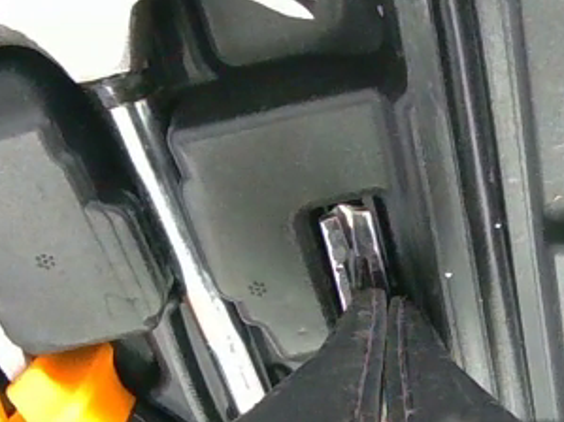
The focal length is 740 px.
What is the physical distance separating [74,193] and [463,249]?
2.74 inches

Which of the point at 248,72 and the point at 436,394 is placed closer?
the point at 436,394

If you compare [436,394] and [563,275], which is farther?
[563,275]

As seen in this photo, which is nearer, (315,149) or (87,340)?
(315,149)

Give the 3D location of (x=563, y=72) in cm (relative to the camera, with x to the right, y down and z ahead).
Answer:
(5.3, -2.6, 13.4)

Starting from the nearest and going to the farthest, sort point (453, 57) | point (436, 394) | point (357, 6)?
1. point (436, 394)
2. point (453, 57)
3. point (357, 6)

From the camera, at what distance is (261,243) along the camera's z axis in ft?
0.461

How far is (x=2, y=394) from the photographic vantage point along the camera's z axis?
0.166 metres

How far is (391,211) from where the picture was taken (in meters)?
0.136

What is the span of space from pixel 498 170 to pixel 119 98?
0.066 metres

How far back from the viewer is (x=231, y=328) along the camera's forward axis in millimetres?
157

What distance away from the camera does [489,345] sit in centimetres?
14.4

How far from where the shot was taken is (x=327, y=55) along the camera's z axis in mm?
140

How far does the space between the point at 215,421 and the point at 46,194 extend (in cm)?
7.4

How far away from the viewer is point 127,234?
0.463ft

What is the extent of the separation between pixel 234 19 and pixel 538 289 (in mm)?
77

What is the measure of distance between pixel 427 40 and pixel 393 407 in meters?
0.057

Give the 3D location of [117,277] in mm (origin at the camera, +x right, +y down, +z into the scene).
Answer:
(-30, 13, 145)

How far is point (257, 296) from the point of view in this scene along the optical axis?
0.146 metres

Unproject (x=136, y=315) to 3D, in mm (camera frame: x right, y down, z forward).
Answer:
(-28, 20, 149)

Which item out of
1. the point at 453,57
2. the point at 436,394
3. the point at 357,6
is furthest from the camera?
the point at 357,6

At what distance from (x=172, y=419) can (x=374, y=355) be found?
0.279 feet

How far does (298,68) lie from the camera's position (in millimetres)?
138
